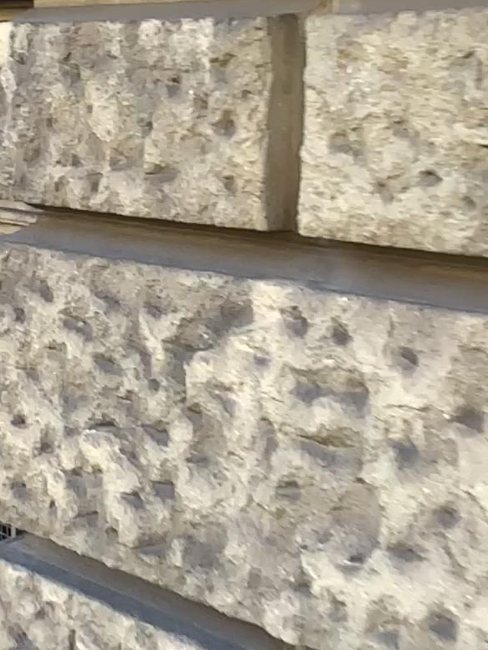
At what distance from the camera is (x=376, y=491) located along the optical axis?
1516mm

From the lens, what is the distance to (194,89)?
169cm

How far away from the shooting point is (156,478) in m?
1.80

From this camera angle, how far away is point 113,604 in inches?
75.9

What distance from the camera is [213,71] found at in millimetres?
1661

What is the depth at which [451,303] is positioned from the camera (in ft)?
4.81

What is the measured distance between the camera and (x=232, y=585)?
1.71m

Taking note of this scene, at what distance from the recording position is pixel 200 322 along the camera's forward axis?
5.60 ft
